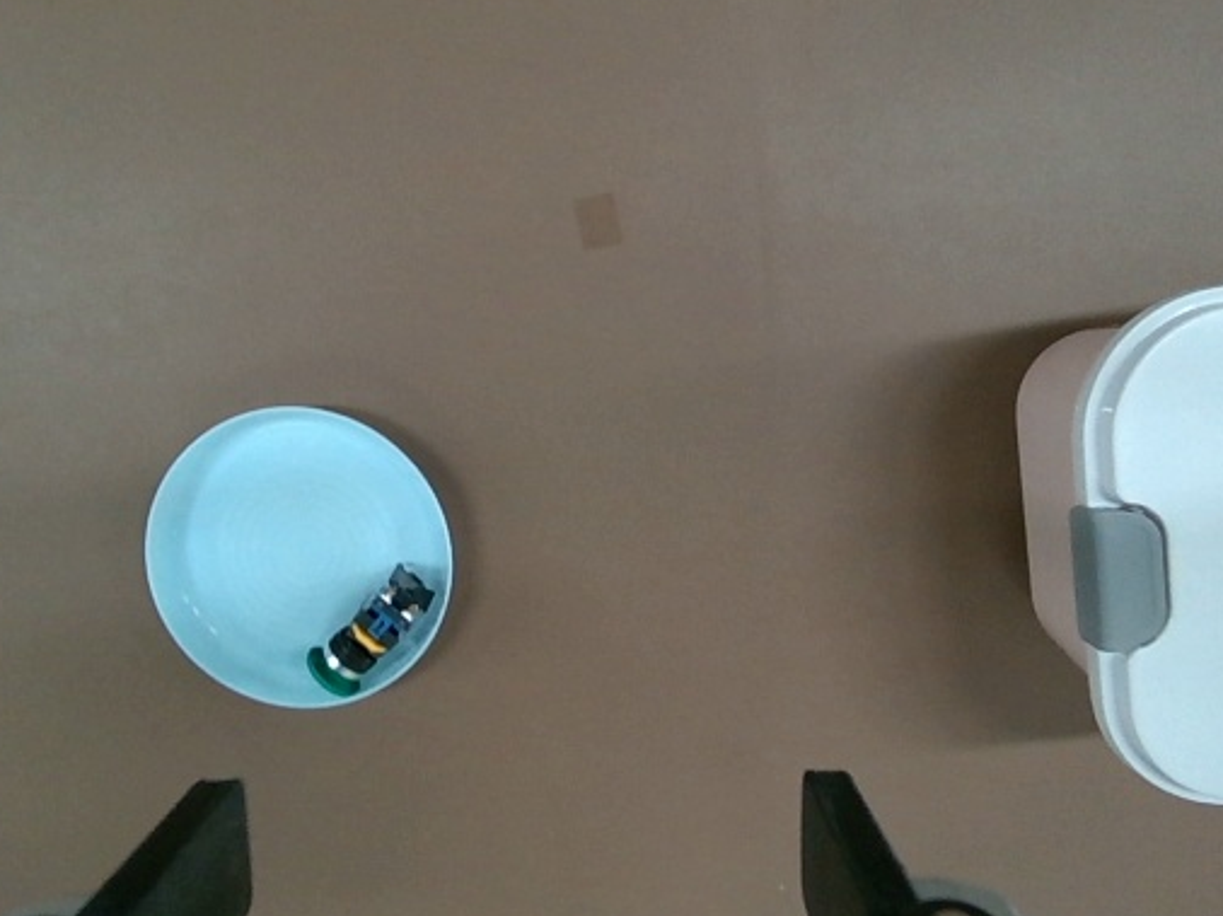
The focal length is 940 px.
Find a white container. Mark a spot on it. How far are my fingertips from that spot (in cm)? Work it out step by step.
Where the fingertips would meet: pixel (531, 789), depth ≈ 16.4 cm
White container: pixel (1187, 436), depth ≈ 39.8 cm
Ahead = object depth − fingertip depth = 39.8 − 16.4 = 23.4 cm
Right of the fingertips ≈ 26.7 cm
Down from the fingertips ≈ -6.2 cm
Total distance = √(ahead² + right² + down²) = √(23.4² + 26.7² + (-6.2)²) = 36.0 cm
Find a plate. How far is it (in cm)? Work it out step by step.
Location: (283, 516)
Edge pixels: (188, 447), (410, 669)
Size in pixels = √((410 − 188)² + (669 − 447)²) = 314 px
Physical size ≈ 18.6 cm
Depth = focal length × physical size ÷ size in pixels = 940 × 18.6 ÷ 314 = 55.7 cm
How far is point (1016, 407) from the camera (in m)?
0.55
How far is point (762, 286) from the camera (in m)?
0.54
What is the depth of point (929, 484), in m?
0.56
